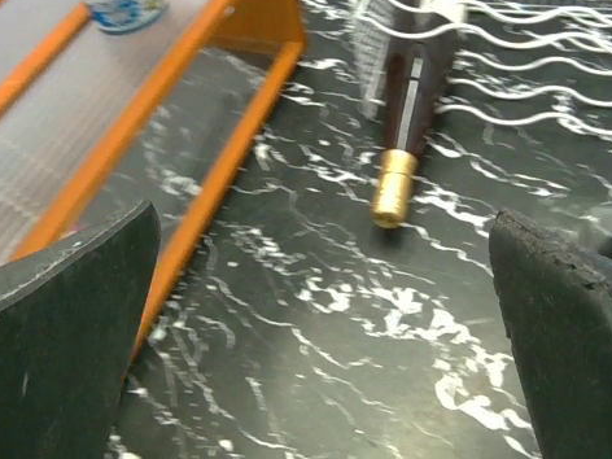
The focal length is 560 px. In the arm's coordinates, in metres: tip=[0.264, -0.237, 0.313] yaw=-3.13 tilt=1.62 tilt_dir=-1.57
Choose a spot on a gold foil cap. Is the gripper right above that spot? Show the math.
Gold foil cap: at (397, 161)
Spot straight below the gripper: below the picture
Error right in the picture ≈ 0.032 m
Error up in the picture ≈ 0.230 m
Picture right, in the arm's axes = (cos(yaw), sin(yaw)) = (cos(-3.13), sin(-3.13)) = (-1.000, -0.012)
Picture up, in the arm's axes = (-sin(yaw), cos(yaw)) = (0.012, -1.000)
Move = error right * picture right + error up * picture up = 0.032 * (-1.000, -0.012) + 0.230 * (0.012, -1.000) = (-0.029, -0.230) m
Target = tip + move = (0.264, -0.237) + (-0.029, -0.230) = (0.235, -0.467) m
Length of the move = sqrt((-0.029)^2 + (-0.230)^2) = 0.232 m
Lined up (within 0.02 m)? 0.232 >= 0.02, so no
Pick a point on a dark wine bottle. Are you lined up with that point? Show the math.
Dark wine bottle: at (416, 57)
Spot straight below the gripper: below the picture
Error right in the picture ≈ 0.060 m
Error up in the picture ≈ 0.339 m
Picture right, in the arm's axes = (cos(yaw), sin(yaw)) = (cos(-3.13), sin(-3.13)) = (-1.000, -0.012)
Picture up, in the arm's axes = (-sin(yaw), cos(yaw)) = (0.012, -1.000)
Move = error right * picture right + error up * picture up = 0.060 * (-1.000, -0.012) + 0.339 * (0.012, -1.000) = (-0.056, -0.340) m
Target = tip + move = (0.264, -0.237) + (-0.056, -0.340) = (0.208, -0.577) m
Length of the move = sqrt((-0.056)^2 + (-0.340)^2) = 0.345 m
Lined up (within 0.02 m)? 0.345 >= 0.02, so no
